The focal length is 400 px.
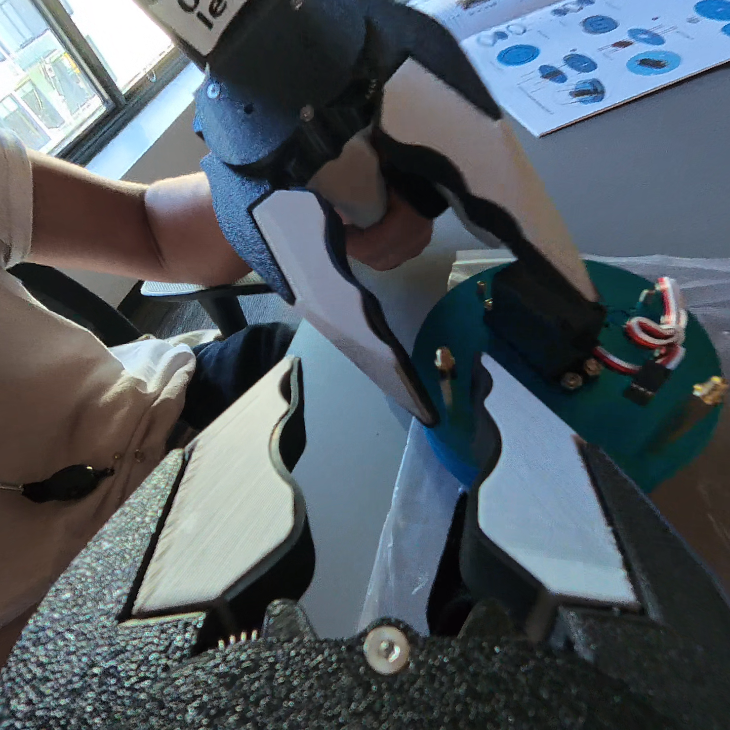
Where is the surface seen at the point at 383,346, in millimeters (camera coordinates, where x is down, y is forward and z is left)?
(-5, 132, -7)

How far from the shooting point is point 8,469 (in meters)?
0.310

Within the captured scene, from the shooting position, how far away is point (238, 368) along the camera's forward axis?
0.458 m

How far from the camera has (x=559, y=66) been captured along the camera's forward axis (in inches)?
14.58

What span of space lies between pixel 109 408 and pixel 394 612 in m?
0.320

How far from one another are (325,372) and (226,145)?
0.124 metres

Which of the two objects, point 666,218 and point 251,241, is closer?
point 251,241

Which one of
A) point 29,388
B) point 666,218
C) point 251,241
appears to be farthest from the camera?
point 29,388

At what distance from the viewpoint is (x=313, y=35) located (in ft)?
0.496

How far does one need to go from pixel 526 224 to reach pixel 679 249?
0.582 feet

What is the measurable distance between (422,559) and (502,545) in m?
0.118

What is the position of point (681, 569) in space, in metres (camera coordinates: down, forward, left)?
(0.034, 0.059, -0.052)

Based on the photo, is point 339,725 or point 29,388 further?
point 29,388

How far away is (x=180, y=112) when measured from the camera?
1.704 meters

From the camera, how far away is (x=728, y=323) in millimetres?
194

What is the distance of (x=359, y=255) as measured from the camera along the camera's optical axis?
20.9 cm

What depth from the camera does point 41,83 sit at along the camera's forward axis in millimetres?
1646

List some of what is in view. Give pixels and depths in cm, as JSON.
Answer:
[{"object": "disc", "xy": [636, 435], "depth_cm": 13.6}, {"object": "servo", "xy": [544, 322], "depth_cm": 13.8}, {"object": "open booklet", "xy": [636, 24], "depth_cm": 37.8}]
